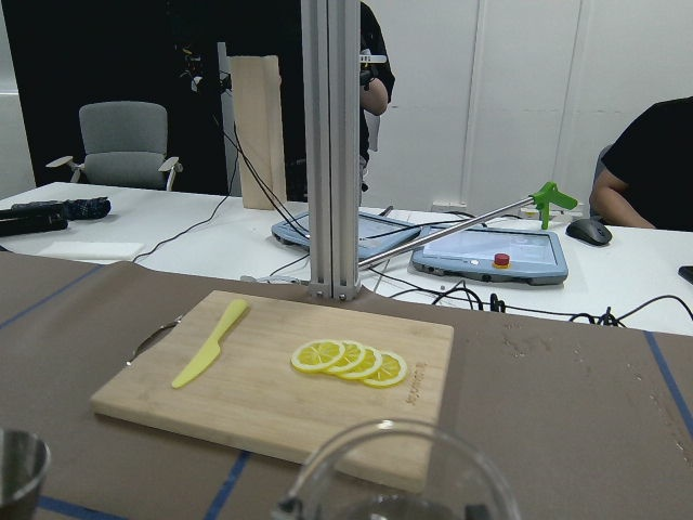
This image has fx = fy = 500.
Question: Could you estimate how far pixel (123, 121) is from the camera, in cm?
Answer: Around 252.7cm.

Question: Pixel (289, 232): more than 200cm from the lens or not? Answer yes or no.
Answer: No.

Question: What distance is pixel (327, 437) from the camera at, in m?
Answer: Around 0.443m.

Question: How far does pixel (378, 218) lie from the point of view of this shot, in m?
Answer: Around 1.216m.

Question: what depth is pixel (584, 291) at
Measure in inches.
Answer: Around 36.9in.

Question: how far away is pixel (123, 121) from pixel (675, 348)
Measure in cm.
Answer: Around 258.5cm.

